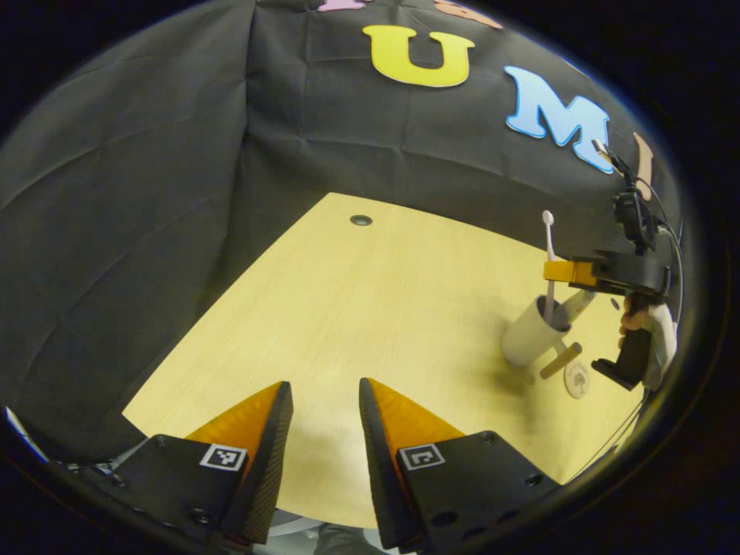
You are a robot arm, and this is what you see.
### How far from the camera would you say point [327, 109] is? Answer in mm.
Point [327, 109] sits about 657 millimeters away.

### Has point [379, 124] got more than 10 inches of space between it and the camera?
yes

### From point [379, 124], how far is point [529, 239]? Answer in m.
Roughly 0.655 meters in a straight line.

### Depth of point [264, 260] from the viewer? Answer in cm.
I'd say 47.6 centimeters.

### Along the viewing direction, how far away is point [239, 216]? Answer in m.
Its depth is about 0.929 meters.

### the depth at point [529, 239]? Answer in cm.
Depth: 72.1 centimeters.

